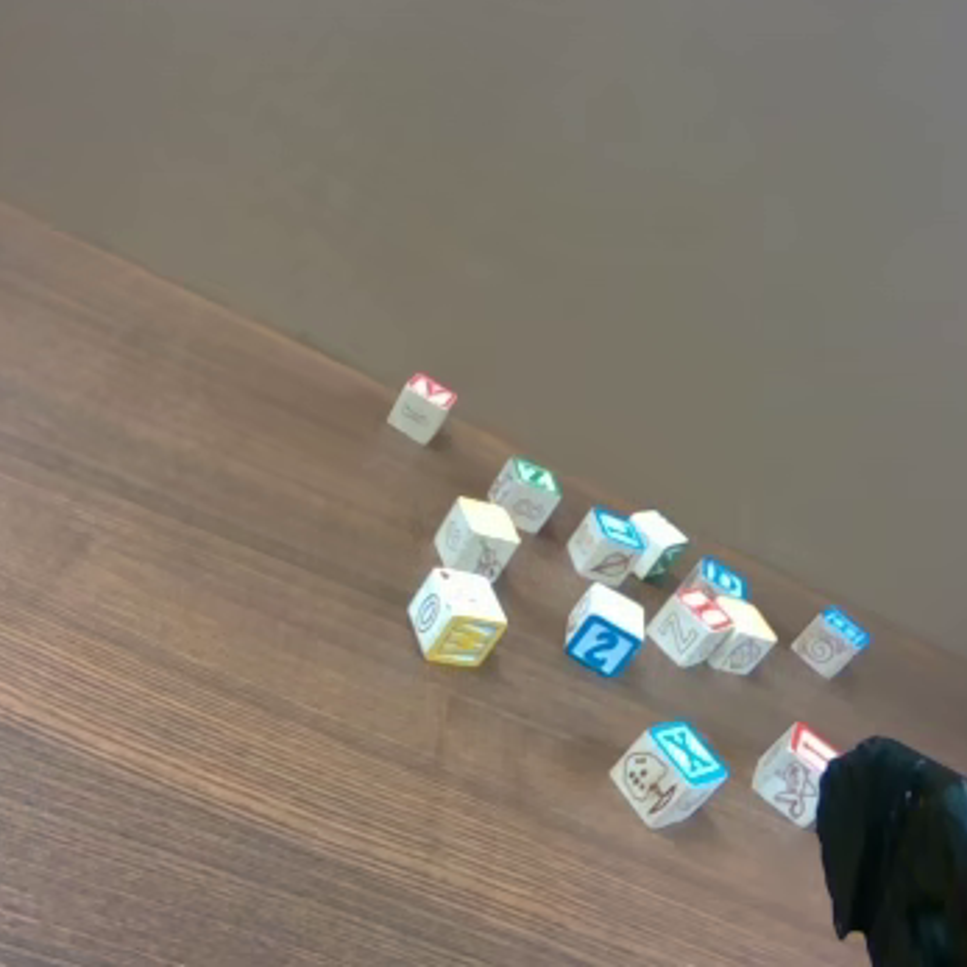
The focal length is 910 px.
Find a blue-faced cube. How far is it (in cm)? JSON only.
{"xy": [667, 773], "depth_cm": 37.4}
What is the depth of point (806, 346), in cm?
59.9
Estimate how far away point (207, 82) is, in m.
0.555
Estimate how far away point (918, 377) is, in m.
0.602
